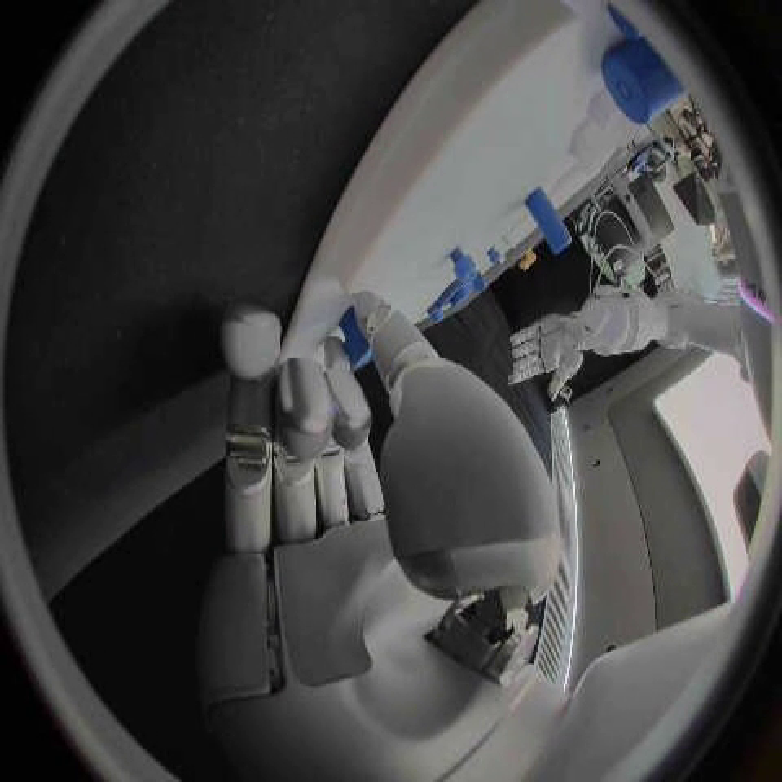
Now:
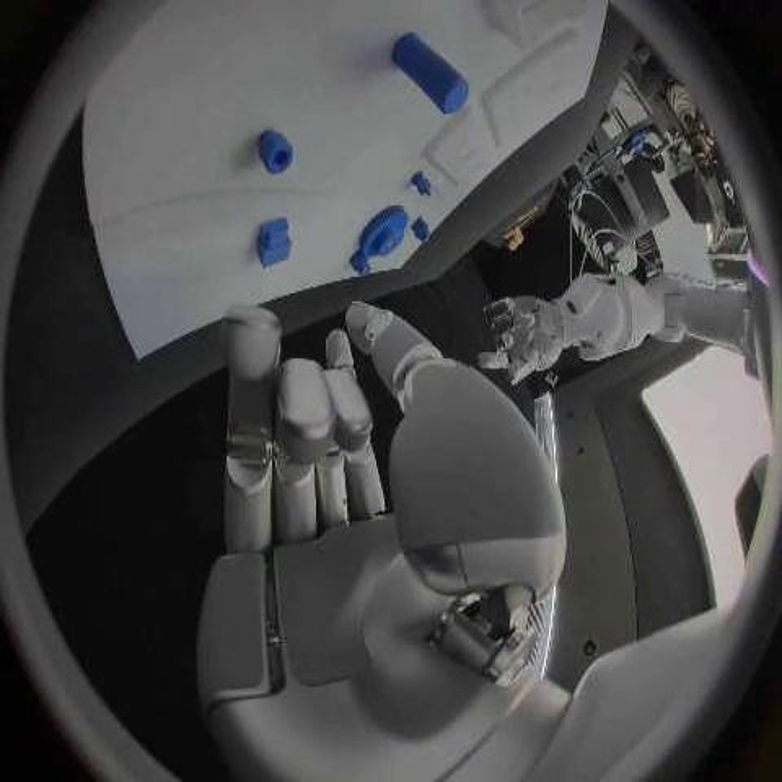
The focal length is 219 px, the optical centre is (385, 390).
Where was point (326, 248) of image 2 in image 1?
[420, 306]
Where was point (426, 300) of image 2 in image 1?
[448, 324]
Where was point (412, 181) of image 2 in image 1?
[488, 253]
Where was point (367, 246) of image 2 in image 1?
[446, 303]
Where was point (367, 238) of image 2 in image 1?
[448, 297]
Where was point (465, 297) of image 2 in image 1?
[482, 318]
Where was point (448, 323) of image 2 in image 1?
[469, 345]
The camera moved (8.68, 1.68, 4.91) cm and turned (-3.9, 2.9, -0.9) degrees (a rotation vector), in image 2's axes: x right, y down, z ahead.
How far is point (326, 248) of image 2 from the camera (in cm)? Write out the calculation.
Same point in image 1: (420, 306)
Lens distortion: too large to triangulate
Depth ≈ 19.4 cm
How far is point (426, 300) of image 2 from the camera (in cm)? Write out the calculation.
Same point in image 1: (448, 324)
Lens distortion: too large to triangulate
Depth ≈ 119.6 cm
